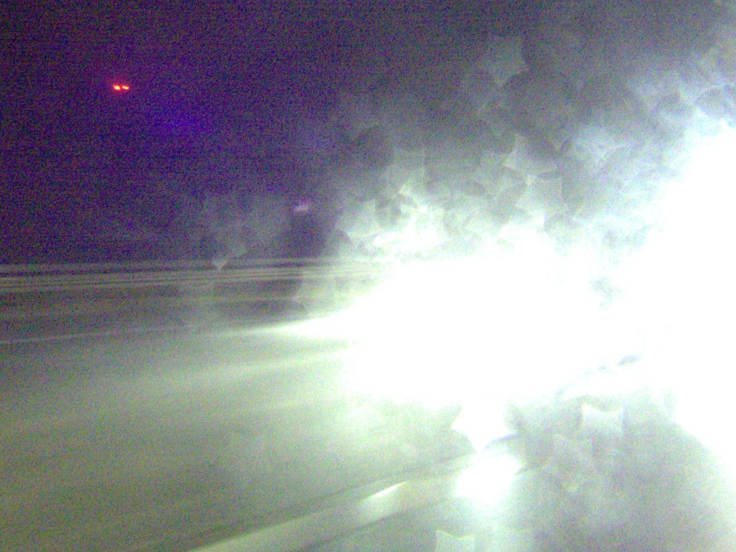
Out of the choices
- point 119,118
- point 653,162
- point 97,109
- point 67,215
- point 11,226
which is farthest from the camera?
point 653,162

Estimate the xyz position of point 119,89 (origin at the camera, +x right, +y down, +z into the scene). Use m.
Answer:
(-7.85, -5.65, 20.55)

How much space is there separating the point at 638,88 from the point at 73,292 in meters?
33.4

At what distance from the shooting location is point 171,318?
1156 centimetres

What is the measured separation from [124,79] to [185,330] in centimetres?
1504

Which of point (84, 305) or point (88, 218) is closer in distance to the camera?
point (84, 305)

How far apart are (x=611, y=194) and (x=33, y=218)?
102 ft

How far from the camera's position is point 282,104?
26.8 m

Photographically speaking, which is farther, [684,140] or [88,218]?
[684,140]

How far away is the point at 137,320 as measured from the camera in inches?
450

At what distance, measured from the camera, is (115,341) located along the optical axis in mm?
9283

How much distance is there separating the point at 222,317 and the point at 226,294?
10.4 ft

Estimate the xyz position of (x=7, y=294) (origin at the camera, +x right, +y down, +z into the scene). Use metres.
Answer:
(-7.68, 0.37, 14.06)

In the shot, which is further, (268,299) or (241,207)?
(241,207)

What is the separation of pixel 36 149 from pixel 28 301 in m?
9.64

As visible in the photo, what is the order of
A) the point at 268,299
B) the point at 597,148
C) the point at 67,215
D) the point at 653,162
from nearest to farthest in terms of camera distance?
the point at 268,299, the point at 67,215, the point at 653,162, the point at 597,148

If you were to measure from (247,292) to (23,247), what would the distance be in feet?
20.8

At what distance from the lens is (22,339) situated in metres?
9.22

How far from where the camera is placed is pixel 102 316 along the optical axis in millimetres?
11848

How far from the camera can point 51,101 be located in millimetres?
21088

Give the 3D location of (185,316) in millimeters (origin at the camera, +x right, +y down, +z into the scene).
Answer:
(-3271, 692, 11927)

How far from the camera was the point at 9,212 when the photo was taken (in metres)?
18.0

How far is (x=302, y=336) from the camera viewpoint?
31.9 feet
